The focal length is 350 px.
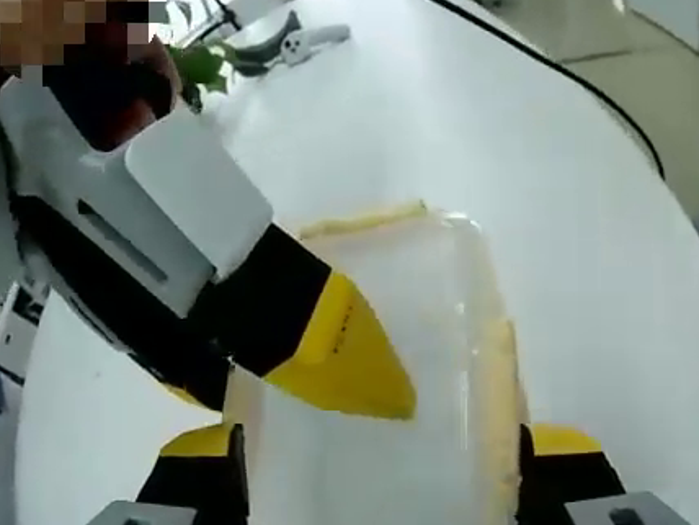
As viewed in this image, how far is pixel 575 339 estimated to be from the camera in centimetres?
14.7

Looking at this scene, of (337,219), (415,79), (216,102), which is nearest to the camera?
(337,219)

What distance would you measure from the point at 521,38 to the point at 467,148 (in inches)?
8.69

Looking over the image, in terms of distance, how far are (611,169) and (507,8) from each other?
9.313ft

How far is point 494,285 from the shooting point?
0.610ft

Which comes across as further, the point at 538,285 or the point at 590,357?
the point at 538,285

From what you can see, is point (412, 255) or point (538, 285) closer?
point (538, 285)

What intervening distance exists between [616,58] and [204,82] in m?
2.089

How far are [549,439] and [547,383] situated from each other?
0.275 ft

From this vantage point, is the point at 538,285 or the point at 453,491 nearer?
the point at 453,491

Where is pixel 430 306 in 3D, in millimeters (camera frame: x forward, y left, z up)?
(198, -47, -26)

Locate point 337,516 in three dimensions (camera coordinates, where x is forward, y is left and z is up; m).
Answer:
(0.153, 0.009, -0.138)

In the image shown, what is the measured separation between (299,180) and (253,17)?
17.113 ft

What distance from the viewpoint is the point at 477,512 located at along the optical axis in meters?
0.125

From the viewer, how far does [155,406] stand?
0.262m

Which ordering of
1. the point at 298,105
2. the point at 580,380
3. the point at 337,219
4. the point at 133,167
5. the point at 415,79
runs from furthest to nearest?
the point at 298,105 → the point at 415,79 → the point at 337,219 → the point at 580,380 → the point at 133,167

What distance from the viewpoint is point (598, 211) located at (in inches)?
6.88

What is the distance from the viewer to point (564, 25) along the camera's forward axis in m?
1.594

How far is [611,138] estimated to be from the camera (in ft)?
0.640

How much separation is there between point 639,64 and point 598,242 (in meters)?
2.063

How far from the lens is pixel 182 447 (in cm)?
8.4

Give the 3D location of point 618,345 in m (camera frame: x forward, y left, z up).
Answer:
(0.133, -0.136, -0.042)

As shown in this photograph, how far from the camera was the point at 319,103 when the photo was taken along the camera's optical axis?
41.3 cm
